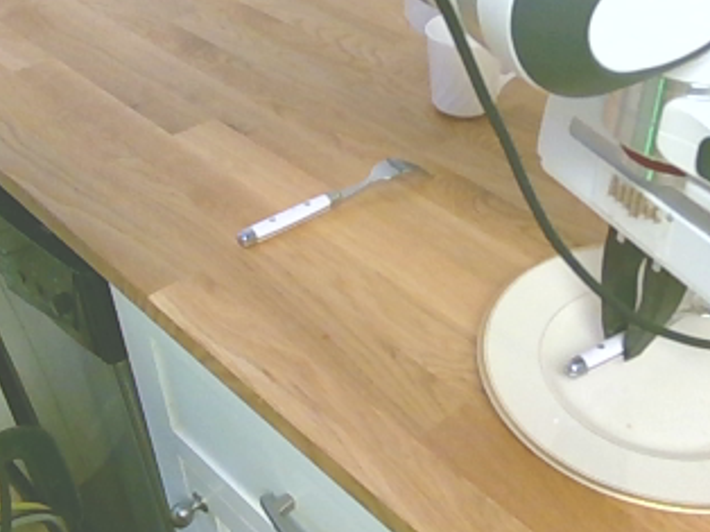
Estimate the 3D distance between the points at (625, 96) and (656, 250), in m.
0.102
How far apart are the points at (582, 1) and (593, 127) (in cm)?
19.4
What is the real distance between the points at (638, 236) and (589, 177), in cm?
5.0
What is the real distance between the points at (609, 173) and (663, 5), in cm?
18.0
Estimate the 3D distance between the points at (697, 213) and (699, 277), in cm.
3.6
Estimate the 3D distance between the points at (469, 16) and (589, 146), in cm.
16.8
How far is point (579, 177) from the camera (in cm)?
55.6
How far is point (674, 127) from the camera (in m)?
0.440
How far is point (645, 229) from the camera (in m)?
0.517
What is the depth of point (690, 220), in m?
0.482
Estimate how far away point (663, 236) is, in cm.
50.5
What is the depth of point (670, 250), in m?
0.504
